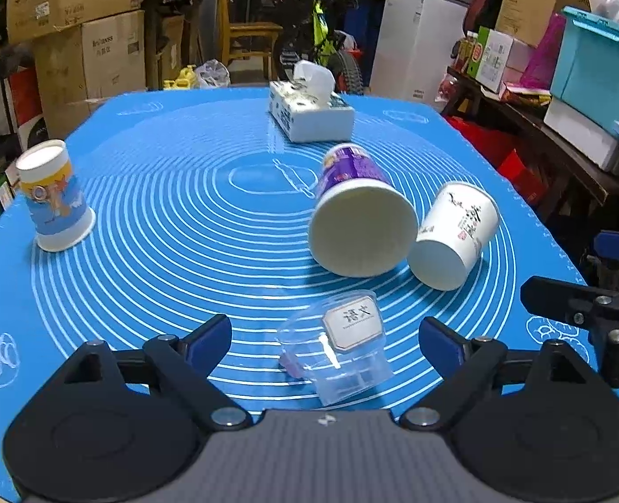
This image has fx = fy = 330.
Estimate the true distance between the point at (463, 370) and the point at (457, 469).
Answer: roughly 3.6 cm
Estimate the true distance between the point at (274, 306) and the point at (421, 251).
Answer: roughly 11.6 cm
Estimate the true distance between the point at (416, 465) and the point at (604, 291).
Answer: roughly 11.2 cm
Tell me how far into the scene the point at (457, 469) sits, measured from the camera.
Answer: roughly 4.3 cm
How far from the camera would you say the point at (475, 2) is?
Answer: roughly 92.4 cm
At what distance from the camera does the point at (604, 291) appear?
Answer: roughly 9.3 cm
